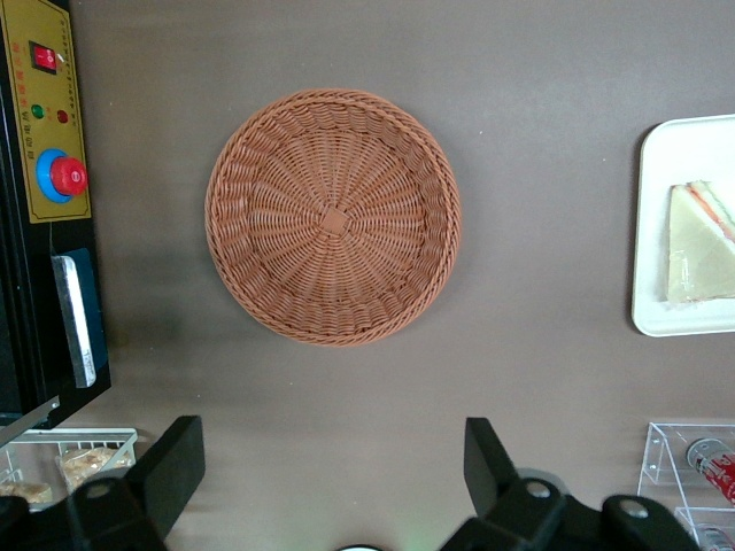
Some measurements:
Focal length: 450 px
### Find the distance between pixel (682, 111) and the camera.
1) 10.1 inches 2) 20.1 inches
2

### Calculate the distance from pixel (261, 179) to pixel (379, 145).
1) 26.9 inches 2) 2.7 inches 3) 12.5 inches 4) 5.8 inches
4

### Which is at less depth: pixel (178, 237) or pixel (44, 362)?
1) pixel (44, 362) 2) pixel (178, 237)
1

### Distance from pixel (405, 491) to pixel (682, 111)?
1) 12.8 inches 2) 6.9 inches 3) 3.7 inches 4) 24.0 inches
4

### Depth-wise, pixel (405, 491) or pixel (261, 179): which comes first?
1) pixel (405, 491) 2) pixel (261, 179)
2

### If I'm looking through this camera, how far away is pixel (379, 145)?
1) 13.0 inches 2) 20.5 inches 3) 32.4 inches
2

